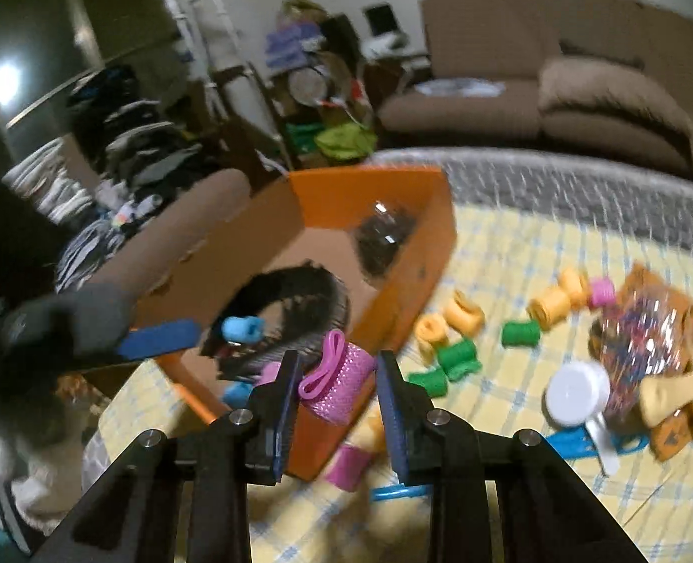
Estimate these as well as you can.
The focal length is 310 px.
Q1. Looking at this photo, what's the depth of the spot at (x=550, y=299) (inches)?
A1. The camera is 8.3 in from the spot at (x=550, y=299).

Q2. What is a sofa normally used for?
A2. It is used for sitting or lounging on.

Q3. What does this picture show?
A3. A black gripper holds a pink roller near an open orange box, with more colourful rollers and other small items on a yellow checked cloth in a cluttered living room.

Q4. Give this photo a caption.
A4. Sorting colourful rollers at home

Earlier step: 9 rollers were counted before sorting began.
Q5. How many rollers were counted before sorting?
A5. 9 rollers

